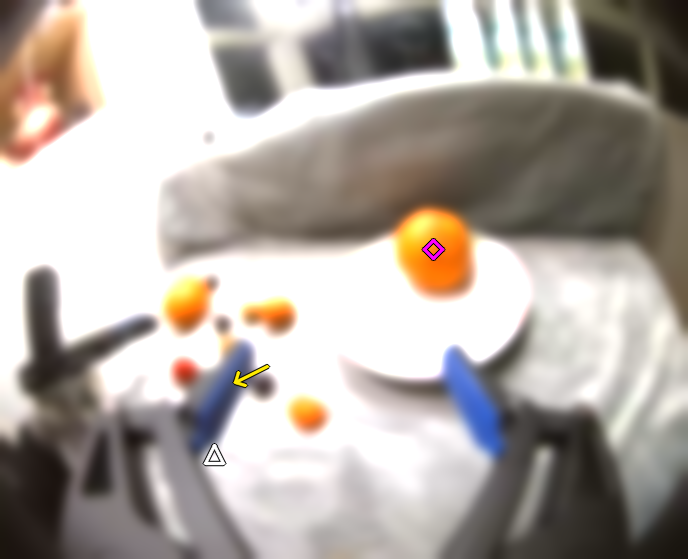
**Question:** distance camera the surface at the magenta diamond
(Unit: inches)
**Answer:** 9 in.

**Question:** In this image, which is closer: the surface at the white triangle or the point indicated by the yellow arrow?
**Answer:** The point indicated by the yellow arrow.

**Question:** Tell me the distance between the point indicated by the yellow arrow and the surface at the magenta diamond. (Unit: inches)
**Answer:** 7 in.

